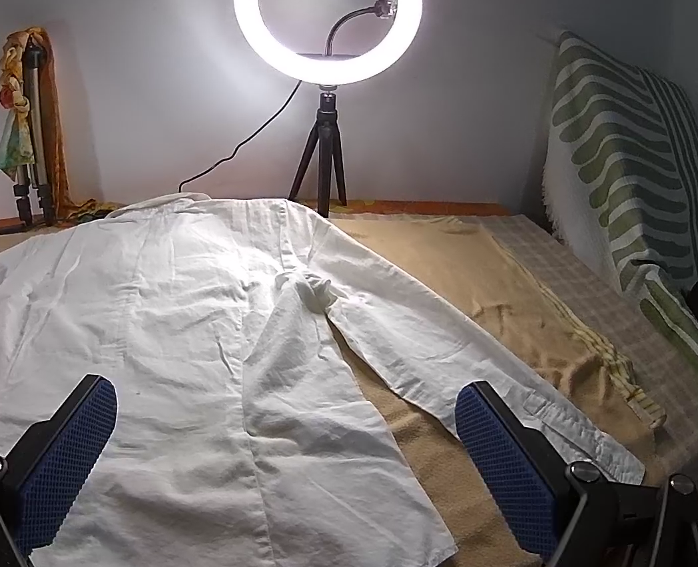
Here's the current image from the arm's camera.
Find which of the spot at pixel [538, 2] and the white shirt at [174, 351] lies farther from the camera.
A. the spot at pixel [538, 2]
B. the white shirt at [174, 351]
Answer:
A
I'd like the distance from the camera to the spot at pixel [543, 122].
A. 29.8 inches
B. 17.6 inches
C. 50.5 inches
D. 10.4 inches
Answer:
A
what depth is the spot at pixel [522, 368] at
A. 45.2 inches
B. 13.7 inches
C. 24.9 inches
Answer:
B
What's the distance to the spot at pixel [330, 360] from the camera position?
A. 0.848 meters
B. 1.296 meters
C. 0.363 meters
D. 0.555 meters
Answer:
C
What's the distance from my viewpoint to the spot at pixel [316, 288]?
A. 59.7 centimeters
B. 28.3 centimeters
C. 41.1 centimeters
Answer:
C
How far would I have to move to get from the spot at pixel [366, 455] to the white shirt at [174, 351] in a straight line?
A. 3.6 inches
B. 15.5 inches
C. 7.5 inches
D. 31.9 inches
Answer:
C
